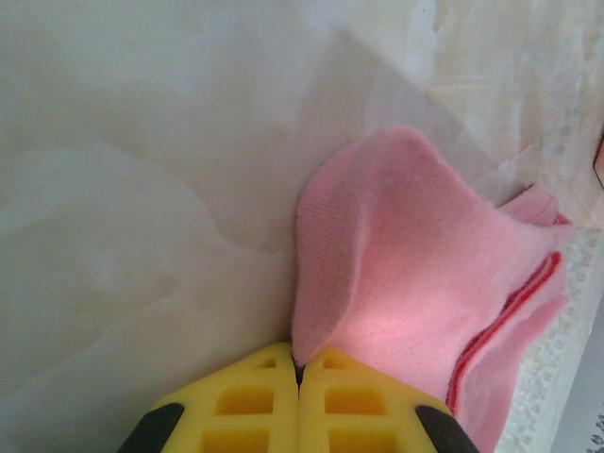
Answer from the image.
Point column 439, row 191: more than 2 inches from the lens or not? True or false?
True
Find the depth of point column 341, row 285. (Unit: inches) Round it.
Approximately 3 inches
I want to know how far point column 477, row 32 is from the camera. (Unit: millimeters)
Approximately 116 millimeters
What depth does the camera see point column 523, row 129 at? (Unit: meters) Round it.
Approximately 0.16 meters
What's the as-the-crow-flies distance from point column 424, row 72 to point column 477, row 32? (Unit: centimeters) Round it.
Approximately 3 centimeters
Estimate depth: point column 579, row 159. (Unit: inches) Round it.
Approximately 10 inches
